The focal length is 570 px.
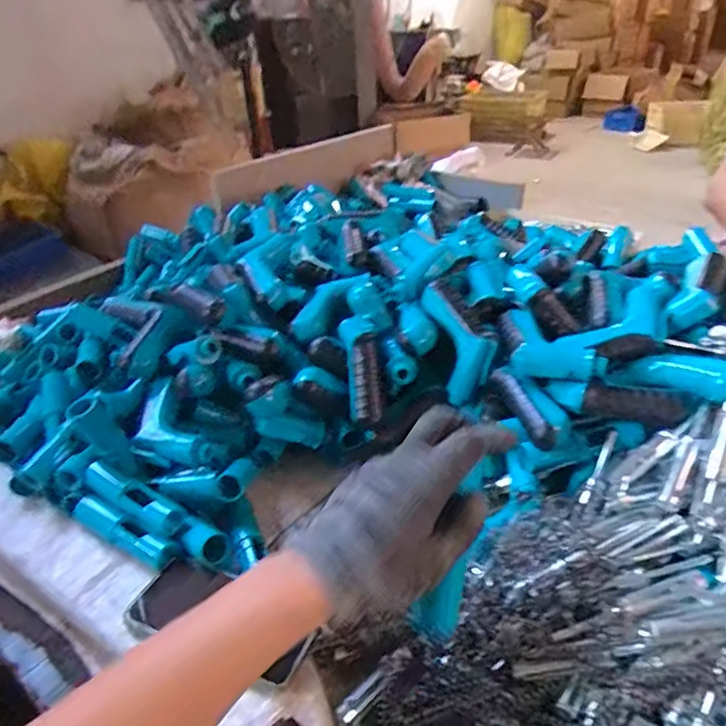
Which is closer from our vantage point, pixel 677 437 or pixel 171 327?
pixel 677 437

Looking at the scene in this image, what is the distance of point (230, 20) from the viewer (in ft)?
6.112

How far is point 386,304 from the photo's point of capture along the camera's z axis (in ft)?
2.303

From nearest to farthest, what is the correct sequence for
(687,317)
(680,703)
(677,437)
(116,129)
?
(680,703)
(677,437)
(687,317)
(116,129)

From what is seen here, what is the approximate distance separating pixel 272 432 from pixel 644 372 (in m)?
0.395

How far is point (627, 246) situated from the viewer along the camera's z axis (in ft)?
2.869

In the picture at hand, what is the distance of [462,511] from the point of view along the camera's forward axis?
1.137 feet

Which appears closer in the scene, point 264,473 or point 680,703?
point 680,703

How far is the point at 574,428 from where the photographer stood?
579 millimetres

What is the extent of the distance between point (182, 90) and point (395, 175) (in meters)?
1.603

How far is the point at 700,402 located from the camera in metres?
0.554

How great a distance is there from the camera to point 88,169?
242.3cm

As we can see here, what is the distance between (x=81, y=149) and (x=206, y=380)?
6.862 ft

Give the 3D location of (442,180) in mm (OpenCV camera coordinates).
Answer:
(187, -431, 1355)

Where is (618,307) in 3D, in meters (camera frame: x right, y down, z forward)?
(0.280, -0.061, 0.629)

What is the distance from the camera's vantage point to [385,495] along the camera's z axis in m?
0.331

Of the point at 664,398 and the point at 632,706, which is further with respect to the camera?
the point at 664,398

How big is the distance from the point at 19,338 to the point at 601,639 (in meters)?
0.805

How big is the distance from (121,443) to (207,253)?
0.376m

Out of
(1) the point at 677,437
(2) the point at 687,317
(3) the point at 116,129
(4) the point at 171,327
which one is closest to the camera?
(1) the point at 677,437

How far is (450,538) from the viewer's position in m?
0.335

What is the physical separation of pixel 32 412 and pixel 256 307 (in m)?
0.288

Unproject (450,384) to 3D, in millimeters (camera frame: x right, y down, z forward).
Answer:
(97, 24, 640)
